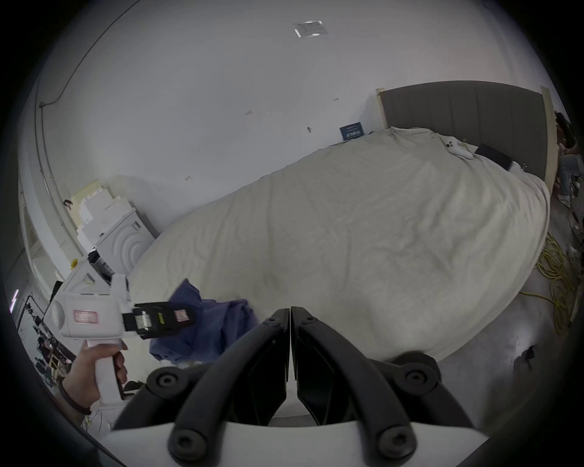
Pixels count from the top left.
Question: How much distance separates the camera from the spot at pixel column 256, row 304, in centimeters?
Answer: 31.5 cm

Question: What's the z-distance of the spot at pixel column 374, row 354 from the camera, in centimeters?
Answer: 17.3 cm

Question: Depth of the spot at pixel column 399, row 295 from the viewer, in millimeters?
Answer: 218 mm

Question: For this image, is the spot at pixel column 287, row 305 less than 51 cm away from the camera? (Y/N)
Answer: Y

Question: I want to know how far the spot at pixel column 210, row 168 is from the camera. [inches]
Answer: 45.6 in

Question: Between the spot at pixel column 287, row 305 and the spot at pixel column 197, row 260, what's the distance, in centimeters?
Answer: 40.8 cm

